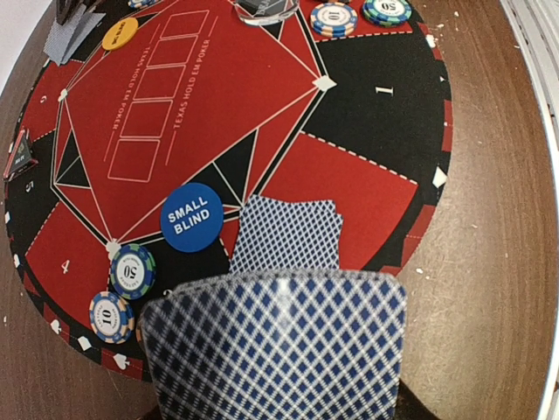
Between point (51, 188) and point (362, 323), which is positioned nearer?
point (362, 323)

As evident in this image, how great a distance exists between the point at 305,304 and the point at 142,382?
198 mm

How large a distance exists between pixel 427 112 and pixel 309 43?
11.0 centimetres

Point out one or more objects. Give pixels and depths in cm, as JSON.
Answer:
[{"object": "blue small-blind button", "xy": [191, 217], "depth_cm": 19.3}]

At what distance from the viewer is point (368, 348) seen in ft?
0.200

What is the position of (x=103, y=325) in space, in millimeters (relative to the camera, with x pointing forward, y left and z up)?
(185, 141, -82)

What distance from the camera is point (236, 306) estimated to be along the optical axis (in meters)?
0.060

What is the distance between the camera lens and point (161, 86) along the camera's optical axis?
0.224 metres

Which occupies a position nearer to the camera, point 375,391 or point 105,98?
point 375,391

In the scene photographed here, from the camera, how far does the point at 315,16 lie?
0.690ft

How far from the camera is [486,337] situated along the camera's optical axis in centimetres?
15.9

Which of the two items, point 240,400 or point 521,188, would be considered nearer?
point 240,400

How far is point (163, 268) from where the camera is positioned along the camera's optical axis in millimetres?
194

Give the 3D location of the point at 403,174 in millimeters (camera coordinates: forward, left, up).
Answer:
(184, -78, 29)

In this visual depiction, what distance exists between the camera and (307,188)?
0.625 ft

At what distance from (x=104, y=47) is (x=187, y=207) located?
232mm

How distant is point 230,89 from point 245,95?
0.015 m

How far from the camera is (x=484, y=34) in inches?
7.81
